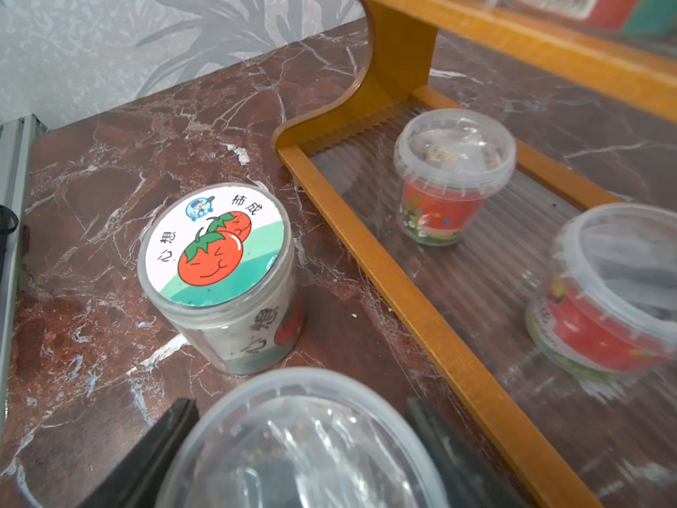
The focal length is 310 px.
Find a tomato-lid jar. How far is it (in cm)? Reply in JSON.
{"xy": [218, 262], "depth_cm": 15.9}
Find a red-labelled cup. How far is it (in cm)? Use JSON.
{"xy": [456, 150], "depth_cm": 19.8}
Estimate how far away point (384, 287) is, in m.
0.208
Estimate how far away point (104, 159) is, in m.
0.383
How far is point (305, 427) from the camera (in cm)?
7.9
